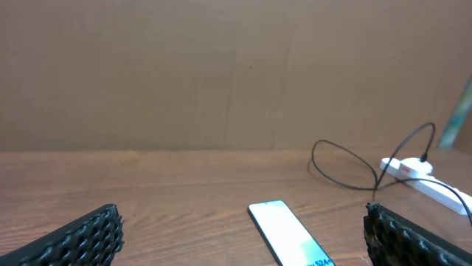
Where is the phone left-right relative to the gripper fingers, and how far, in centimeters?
8.9 cm to the right
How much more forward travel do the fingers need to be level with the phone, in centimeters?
17.4 cm
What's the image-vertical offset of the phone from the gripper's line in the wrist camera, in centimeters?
23.8 cm down
